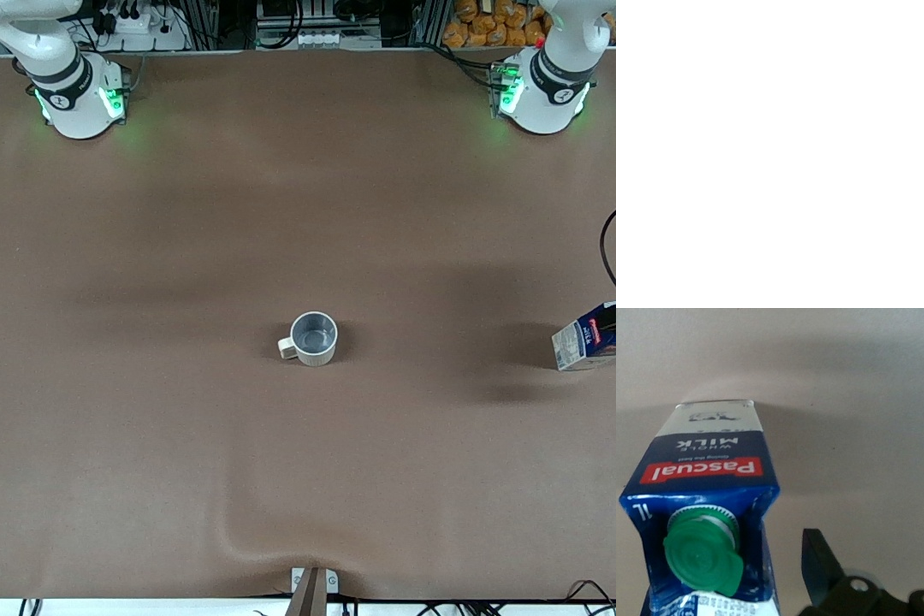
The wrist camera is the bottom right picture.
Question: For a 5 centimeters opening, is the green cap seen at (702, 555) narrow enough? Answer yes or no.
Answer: Yes

